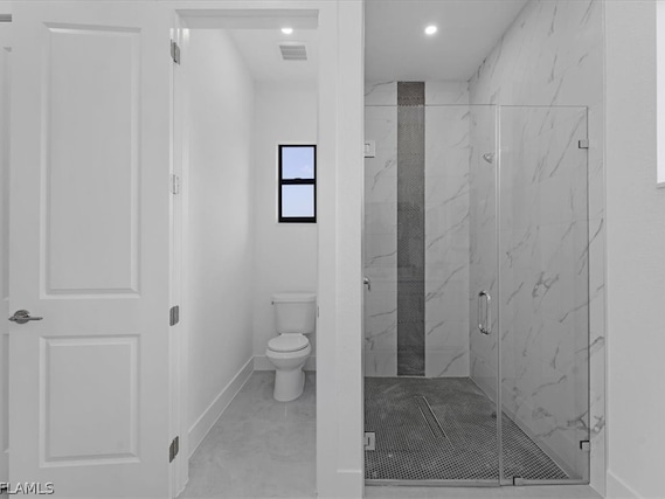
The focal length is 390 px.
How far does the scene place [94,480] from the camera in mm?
1839

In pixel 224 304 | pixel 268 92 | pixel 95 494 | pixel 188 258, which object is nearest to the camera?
pixel 95 494

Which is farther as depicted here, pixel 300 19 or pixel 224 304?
pixel 224 304

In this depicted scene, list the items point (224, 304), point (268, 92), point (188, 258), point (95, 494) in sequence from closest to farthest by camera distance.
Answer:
point (95, 494), point (188, 258), point (224, 304), point (268, 92)

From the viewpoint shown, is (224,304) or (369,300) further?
(224,304)

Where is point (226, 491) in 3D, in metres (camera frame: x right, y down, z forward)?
(-0.53, 1.21, 1.98)

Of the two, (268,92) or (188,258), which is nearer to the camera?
(188,258)

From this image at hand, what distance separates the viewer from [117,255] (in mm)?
1866

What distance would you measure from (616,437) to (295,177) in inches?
130

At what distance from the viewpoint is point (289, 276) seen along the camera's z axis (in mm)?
3981

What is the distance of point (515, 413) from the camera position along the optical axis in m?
2.16

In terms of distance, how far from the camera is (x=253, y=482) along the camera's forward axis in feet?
6.72

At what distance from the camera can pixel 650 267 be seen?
1.61 m

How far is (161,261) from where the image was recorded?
1.88 m

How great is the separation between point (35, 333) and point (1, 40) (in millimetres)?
1456

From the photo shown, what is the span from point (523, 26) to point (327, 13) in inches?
61.3

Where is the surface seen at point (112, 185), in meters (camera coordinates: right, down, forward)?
(-1.02, -0.30, 1.86)

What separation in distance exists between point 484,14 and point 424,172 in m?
1.41

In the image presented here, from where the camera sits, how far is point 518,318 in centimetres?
217

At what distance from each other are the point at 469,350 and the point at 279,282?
7.30 feet

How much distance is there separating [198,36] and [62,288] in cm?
173

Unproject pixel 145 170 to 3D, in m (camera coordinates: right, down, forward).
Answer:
(-0.88, -0.37, 1.87)

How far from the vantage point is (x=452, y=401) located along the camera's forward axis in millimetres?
2188
